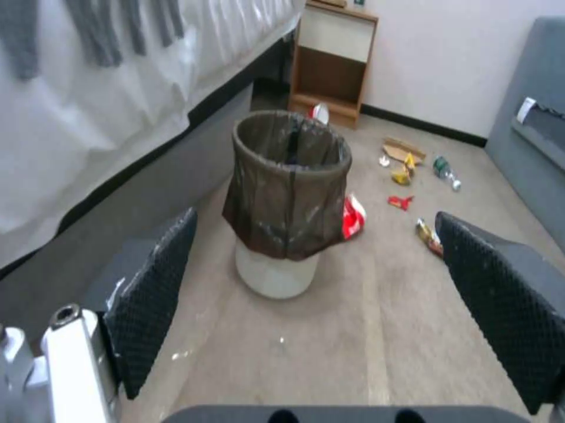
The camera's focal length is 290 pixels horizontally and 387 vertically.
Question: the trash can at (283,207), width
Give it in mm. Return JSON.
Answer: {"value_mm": 239}

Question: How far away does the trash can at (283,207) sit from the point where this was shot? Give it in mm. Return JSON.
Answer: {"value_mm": 526}

